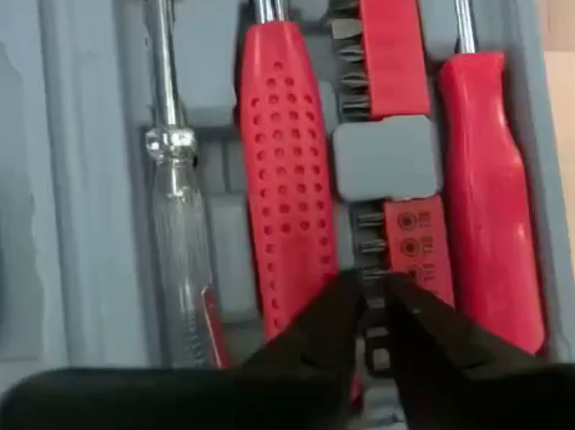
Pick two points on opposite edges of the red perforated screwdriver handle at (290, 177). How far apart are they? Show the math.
Physical size ≈ 2.0 cm
Endpoints: (248, 182), (328, 173)
Apparent size = √((328 − 248)² + (182 − 173)²) = 81 px
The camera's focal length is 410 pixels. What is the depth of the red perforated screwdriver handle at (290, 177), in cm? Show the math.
Distance = focal length × physical size ÷ apparent size = 410 × 2.0 ÷ 81 = 10.1 cm
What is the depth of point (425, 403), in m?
0.072
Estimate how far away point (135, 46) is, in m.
0.104
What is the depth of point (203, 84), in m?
0.102
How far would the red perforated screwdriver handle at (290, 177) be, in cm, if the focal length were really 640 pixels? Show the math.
Distance = focal length × physical size ÷ apparent size = 640 × 2.0 ÷ 81 = 15.8 cm
